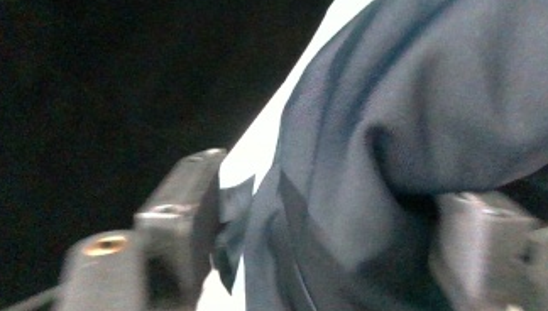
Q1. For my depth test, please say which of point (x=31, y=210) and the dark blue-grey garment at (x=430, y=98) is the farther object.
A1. point (x=31, y=210)

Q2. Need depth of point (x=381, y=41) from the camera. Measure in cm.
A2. 9.2

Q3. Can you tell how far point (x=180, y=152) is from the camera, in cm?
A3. 95.7

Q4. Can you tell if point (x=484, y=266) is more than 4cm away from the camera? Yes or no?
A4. yes

